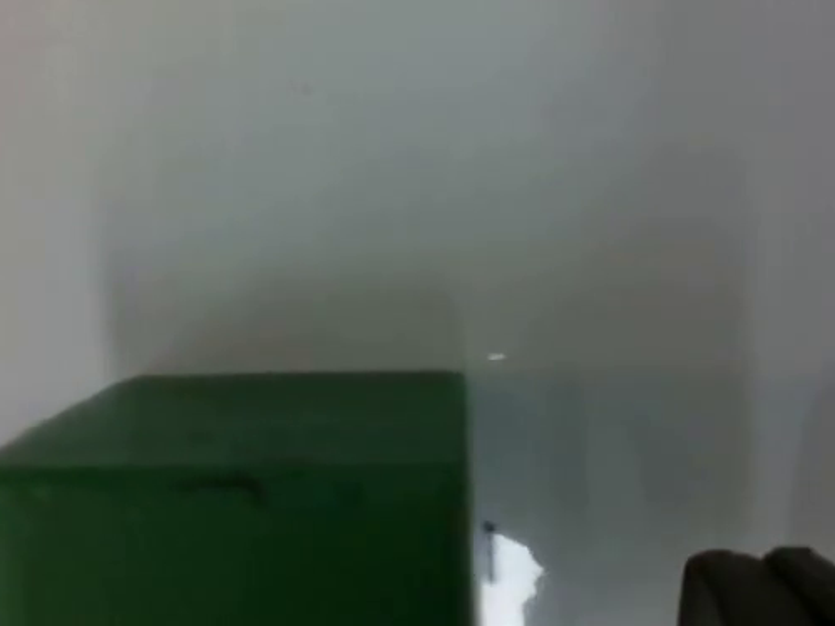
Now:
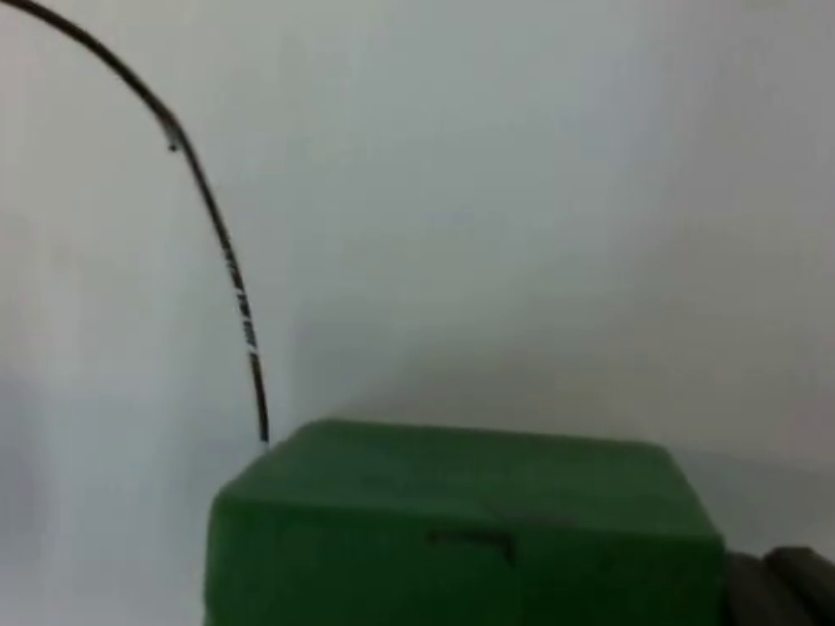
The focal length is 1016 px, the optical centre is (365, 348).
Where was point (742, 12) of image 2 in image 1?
[99, 14]
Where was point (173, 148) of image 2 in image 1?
out of view
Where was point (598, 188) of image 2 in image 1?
[11, 192]
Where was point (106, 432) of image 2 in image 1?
out of view
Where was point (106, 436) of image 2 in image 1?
out of view
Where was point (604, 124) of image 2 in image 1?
[5, 132]
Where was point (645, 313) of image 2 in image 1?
[75, 303]
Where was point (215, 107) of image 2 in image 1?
out of view
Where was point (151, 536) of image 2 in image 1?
out of view
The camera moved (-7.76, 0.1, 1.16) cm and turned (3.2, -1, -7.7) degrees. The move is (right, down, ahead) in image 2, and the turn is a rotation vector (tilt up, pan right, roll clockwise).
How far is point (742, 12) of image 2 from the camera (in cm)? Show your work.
Same point in image 1: (99, 14)
Lens distortion: small
Without the rotation = (99, 14) rotated by (-3.2, 1, 7.7) degrees = (165, 46)
Parallax in x = 165 - 742 = -577 px
Pixels from centre = 165 - 365 = -200 px
Depth = (focal length × move right - pixels from centre × move ahead) / parallax = (1016 × (-7.76) - (-200) × 1.16) / (-577) = (-7884.16 - (-232)) / (-577) = -7652.16 / (-577) = 13.3 cm
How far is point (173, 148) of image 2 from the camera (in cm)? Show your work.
Same point in image 1: out of view, so can't triangulate
Depth by eye ≈ 15.0 cm
